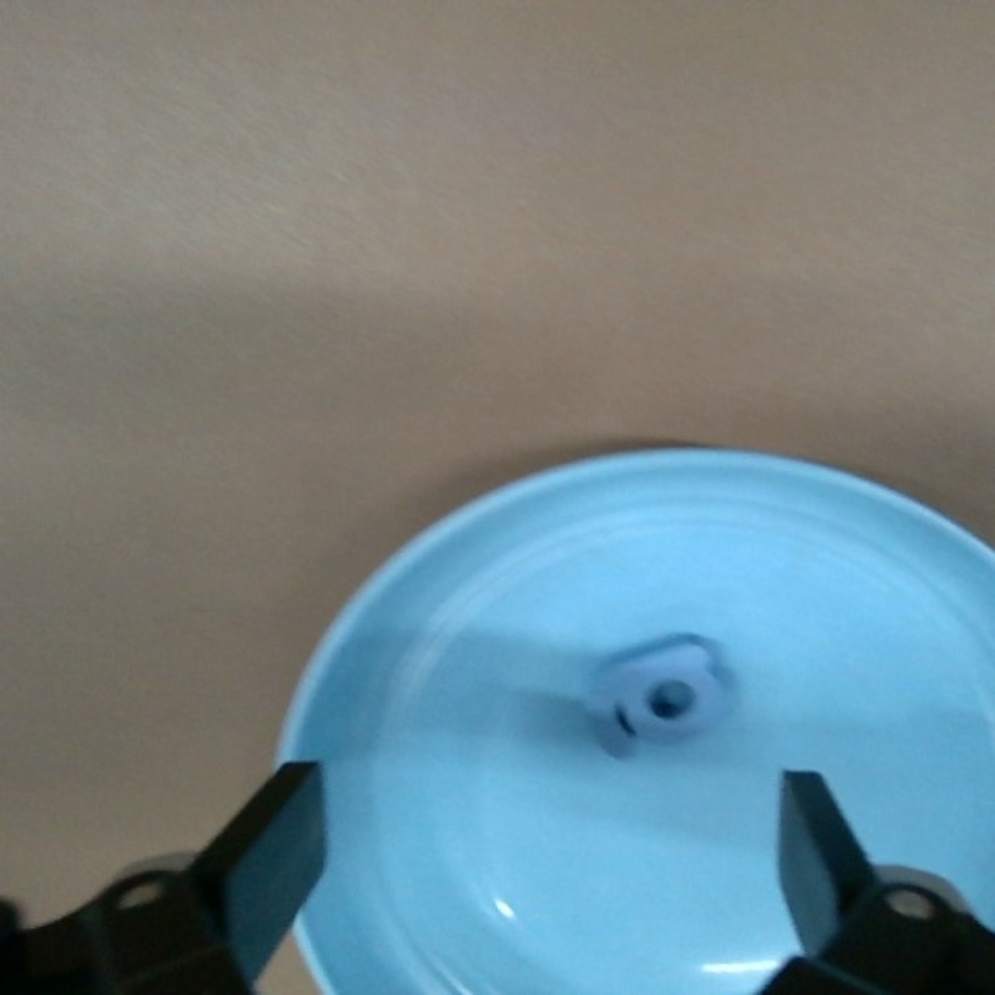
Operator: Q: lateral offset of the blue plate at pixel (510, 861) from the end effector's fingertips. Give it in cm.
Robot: Left: 1.4 centimeters
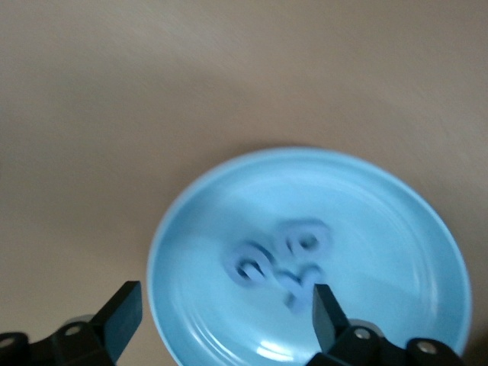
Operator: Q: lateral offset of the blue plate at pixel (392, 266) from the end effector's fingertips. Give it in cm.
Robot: Right: 10.2 centimeters
